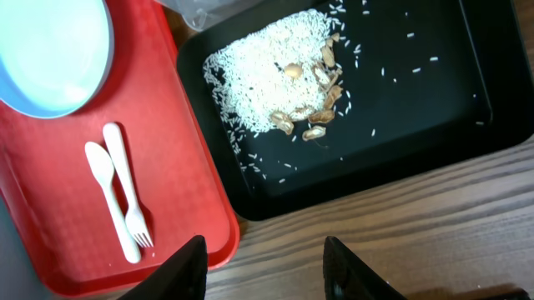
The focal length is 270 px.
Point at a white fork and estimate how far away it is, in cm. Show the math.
Pixel: (136, 224)
Edge pixels: (107, 123), (143, 247)
Size in the image = sqrt((143 - 107)^2 + (247 - 123)^2) = 129 px
True size: about 15.8 cm
Distance = focal length * true size / size in the image = 270 * 15.8 / 129 = 33.1 cm
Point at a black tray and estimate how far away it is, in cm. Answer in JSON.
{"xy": [447, 116], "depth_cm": 25.5}
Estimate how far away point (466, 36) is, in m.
0.241
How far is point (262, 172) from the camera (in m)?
0.296
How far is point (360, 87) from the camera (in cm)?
26.3
